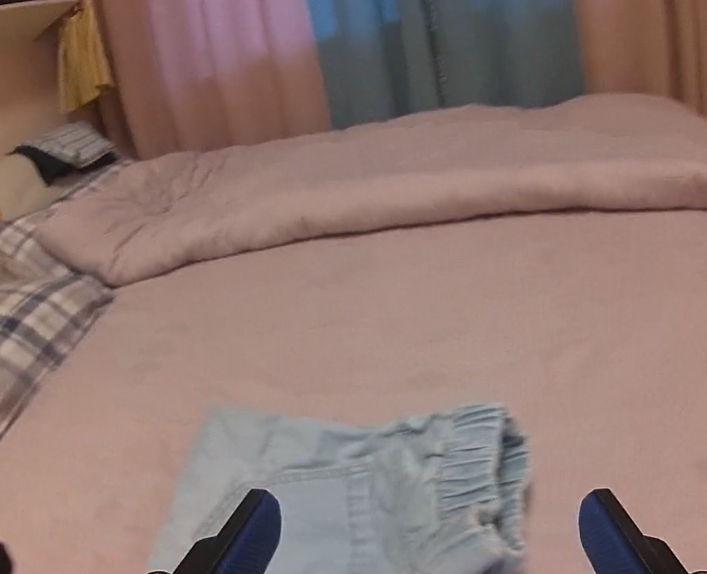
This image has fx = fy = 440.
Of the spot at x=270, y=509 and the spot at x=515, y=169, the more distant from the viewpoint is the spot at x=515, y=169.
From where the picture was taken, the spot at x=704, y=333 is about 291 mm away.
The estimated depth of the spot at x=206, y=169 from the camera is 1204 mm.
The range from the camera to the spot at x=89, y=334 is 680 mm.
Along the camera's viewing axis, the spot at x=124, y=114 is 1394 mm out.
